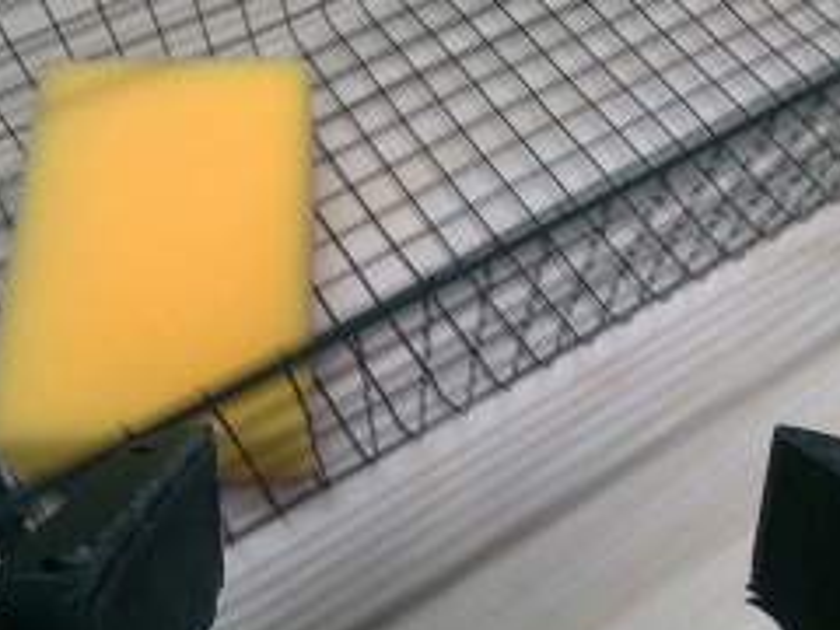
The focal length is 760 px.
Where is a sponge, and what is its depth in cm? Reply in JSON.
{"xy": [155, 246], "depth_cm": 17.7}
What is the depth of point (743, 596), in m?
0.186
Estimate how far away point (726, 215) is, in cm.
22.5
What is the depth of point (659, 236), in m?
0.220
